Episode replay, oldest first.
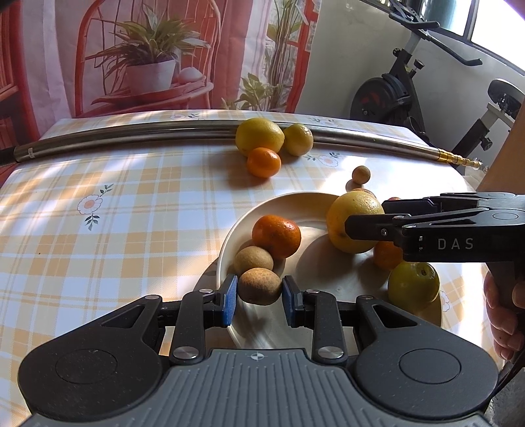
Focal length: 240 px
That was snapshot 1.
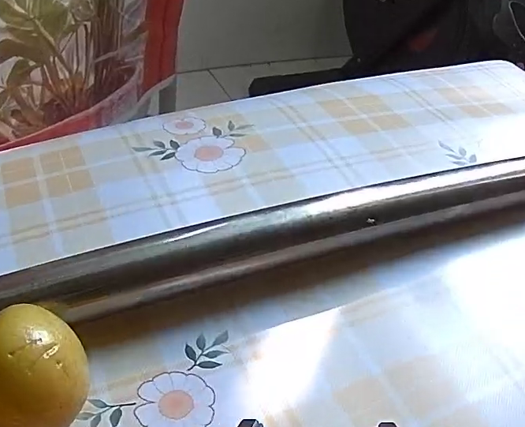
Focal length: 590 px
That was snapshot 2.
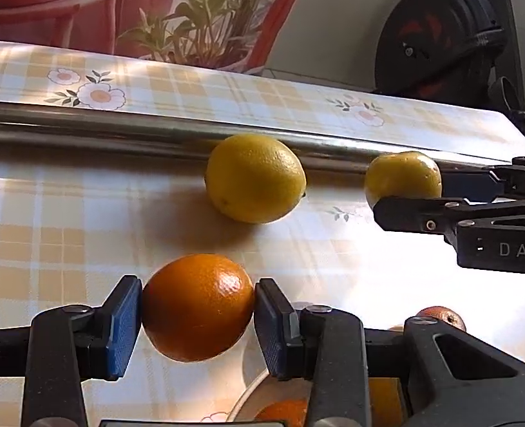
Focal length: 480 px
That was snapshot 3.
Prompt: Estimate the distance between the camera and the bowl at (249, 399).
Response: around 19.4 cm

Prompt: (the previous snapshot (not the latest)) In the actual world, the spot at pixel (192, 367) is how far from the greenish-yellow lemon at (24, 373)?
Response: around 7.2 cm

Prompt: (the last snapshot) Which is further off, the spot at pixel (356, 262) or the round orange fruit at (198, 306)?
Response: the spot at pixel (356, 262)

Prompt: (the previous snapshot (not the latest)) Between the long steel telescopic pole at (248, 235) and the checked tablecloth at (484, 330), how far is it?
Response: around 11.6 cm

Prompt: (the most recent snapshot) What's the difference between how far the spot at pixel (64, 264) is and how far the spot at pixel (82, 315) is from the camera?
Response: around 13.3 cm

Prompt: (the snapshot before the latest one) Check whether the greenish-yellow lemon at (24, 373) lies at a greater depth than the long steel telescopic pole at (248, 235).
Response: no

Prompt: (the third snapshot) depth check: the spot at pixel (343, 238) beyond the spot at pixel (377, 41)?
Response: no

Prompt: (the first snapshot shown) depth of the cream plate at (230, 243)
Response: around 18.5 cm

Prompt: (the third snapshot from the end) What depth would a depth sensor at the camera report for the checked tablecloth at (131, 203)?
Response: around 23.3 cm

